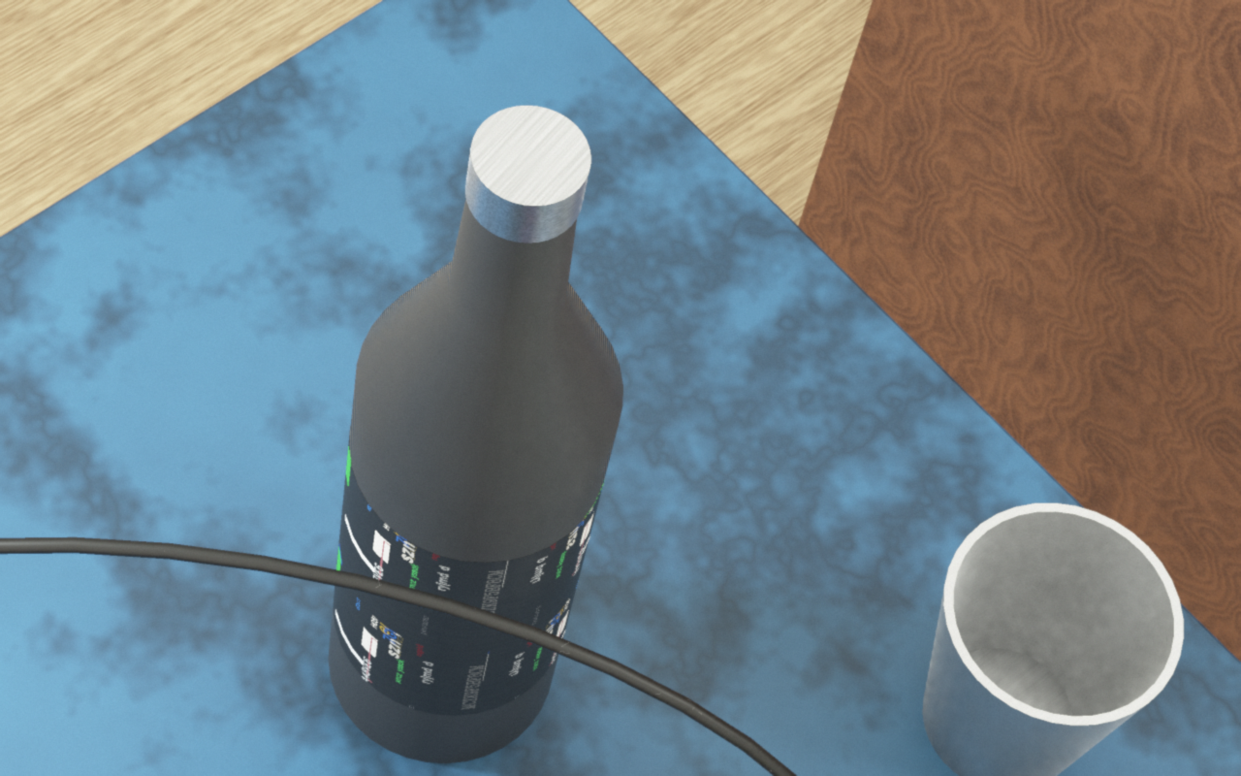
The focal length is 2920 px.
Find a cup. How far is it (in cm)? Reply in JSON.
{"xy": [1046, 640], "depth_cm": 99.9}
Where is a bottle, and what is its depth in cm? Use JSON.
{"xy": [476, 459], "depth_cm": 79.6}
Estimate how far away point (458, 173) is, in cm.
108.3
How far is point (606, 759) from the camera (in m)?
0.974
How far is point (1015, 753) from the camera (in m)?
0.944
